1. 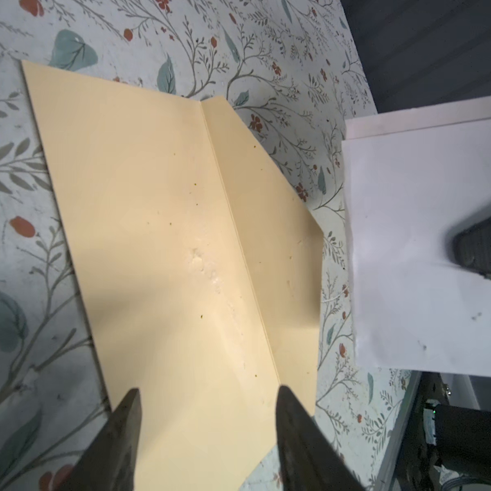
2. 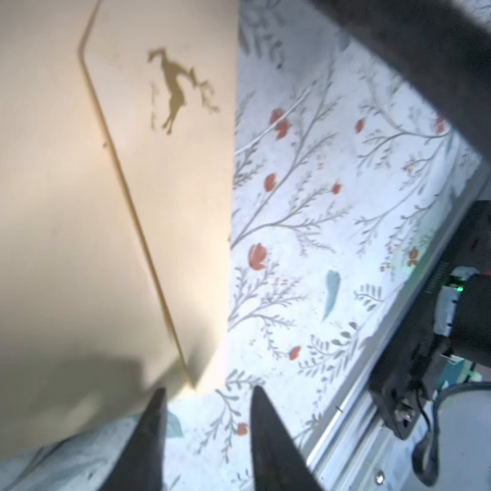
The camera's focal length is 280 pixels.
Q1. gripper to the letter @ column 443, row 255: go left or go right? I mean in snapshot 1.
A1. right

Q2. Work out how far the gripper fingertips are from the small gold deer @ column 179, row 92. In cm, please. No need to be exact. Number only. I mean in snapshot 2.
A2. 10

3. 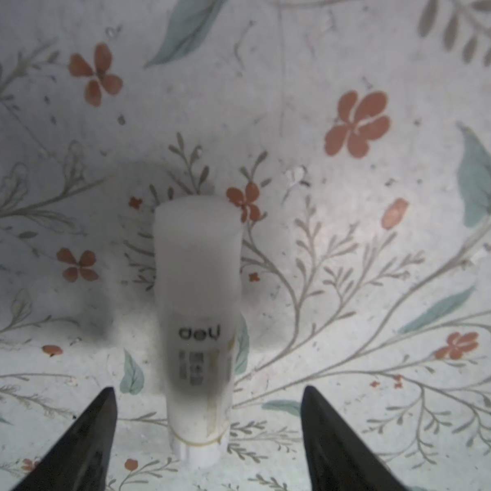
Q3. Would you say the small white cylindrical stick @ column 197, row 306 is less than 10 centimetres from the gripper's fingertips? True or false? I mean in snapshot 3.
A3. true

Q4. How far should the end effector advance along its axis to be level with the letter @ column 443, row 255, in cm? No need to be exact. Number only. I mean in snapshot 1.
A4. 6

